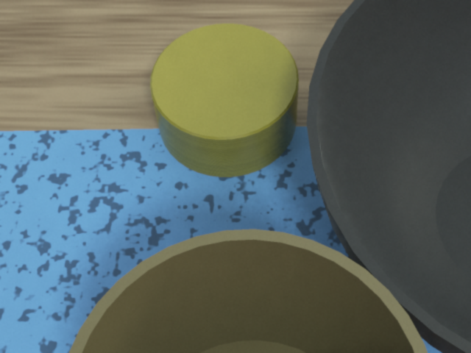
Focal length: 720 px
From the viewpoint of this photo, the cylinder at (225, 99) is 27.5 cm away.
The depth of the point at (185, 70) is 28.4 cm.
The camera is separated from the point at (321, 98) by 23.2 cm.
